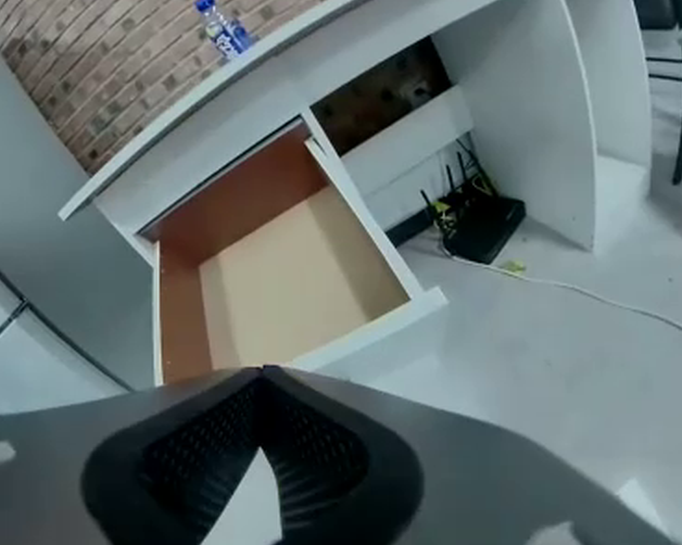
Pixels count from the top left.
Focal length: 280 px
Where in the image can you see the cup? No cup in this image.
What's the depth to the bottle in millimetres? Approx. 374 millimetres.
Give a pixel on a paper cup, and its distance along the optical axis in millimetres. No paper cup in view.
